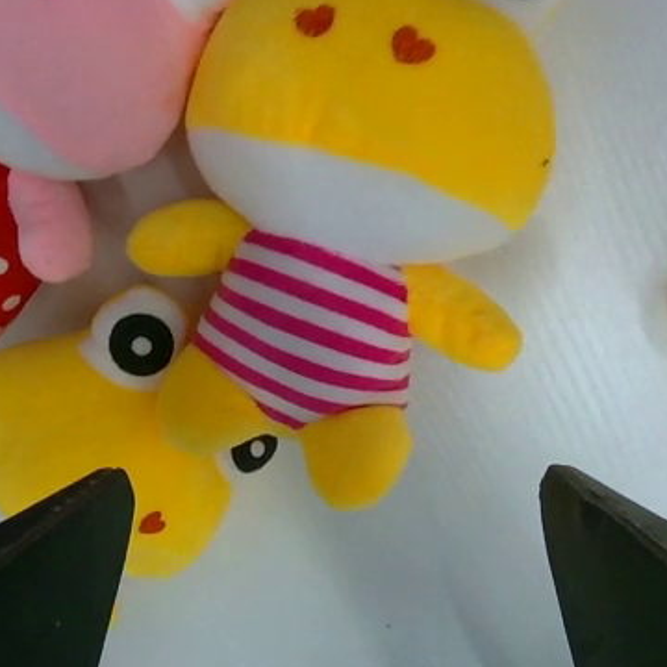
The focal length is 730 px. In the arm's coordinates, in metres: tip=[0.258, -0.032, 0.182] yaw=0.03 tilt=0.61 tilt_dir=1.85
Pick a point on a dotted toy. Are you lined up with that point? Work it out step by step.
Dotted toy: at (2, 115)
Spot straight below the gripper: (390, 364)
Error right in the image ≈ -0.117 m
Error up in the image ≈ 0.082 m
Image right, in the arm's axes = (cos(yaw), sin(yaw)) = (cos(0.03), sin(0.03)) = (1.000, 0.030)
Image up, in the arm's axes = (-sin(yaw), cos(yaw)) = (-0.030, 1.000)
Move = error right * image right + error up * image up = -0.117 * (1.000, 0.030) + 0.082 * (-0.030, 1.000) = (-0.119, 0.078) m
Goal = tip + move = (0.258, -0.032) + (-0.119, 0.078) = (0.139, 0.046) m
Length of the move = sqrt((-0.119)^2 + 0.078^2) = 0.142 m
Lined up (within 0.02 m)? 0.142 >= 0.02, so no
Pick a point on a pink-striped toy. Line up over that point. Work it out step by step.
Pink-striped toy: at (338, 188)
Spot straight below the gripper: (390, 364)
Error right in the image ≈ -0.014 m
Error up in the image ≈ 0.058 m
Image right, in the arm's axes = (cos(yaw), sin(yaw)) = (cos(0.03), sin(0.03)) = (1.000, 0.030)
Image up, in the arm's axes = (-sin(yaw), cos(yaw)) = (-0.030, 1.000)
Move = error right * image right + error up * image up = -0.014 * (1.000, 0.030) + 0.058 * (-0.030, 1.000) = (-0.016, 0.058) m
Goal = tip + move = (0.258, -0.032) + (-0.016, 0.058) = (0.242, 0.026) m
Length of the move = sqrt((-0.016)^2 + 0.058^2) = 0.060 m
Already lined up (within 0.02 m)? 0.060 >= 0.02, so no
